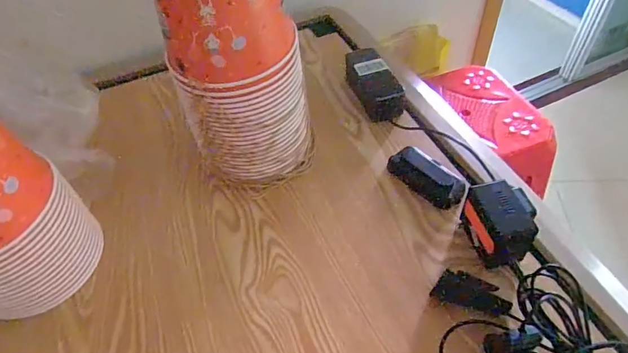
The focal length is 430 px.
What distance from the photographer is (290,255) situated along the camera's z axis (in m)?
0.540

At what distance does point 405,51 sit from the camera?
1128 millimetres

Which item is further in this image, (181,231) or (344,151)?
(344,151)

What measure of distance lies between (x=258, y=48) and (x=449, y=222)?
1.046 feet

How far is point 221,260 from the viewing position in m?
0.538

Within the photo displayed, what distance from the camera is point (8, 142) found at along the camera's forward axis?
0.415m

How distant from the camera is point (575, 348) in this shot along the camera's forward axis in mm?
417

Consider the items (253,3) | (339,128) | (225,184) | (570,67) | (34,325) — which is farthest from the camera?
(570,67)

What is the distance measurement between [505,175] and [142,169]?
53.4cm

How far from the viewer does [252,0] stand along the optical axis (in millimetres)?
437

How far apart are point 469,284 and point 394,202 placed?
0.498 ft

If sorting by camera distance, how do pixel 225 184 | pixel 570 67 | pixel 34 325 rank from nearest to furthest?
pixel 34 325 → pixel 225 184 → pixel 570 67

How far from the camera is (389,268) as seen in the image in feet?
1.711

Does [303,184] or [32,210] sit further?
[303,184]

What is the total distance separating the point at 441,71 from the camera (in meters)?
1.030

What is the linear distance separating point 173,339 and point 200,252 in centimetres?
11.0

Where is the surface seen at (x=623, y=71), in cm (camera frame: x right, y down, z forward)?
(159.8, -53.9, 223.7)

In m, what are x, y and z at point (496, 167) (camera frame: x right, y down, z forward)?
(0.273, -0.014, 0.647)

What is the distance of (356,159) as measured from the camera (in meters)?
0.631

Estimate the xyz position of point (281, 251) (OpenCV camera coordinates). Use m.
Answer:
(-0.041, 0.093, 0.543)

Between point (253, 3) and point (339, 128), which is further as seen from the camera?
point (339, 128)

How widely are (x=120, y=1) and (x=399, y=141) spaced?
0.617 metres

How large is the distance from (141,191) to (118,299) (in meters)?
0.166
